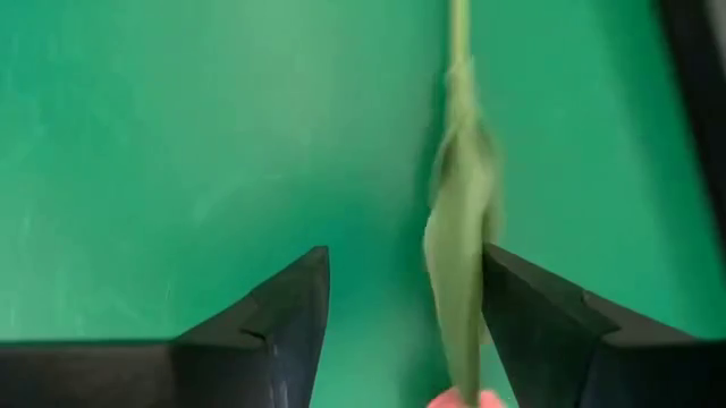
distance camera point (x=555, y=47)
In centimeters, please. 13.5 cm
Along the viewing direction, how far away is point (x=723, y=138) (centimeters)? 13.8 cm
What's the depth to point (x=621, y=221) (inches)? 5.4 in
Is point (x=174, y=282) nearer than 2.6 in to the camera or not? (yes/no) No
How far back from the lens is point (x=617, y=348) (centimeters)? 5.4 cm
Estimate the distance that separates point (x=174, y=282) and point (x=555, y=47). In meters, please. 0.157 m
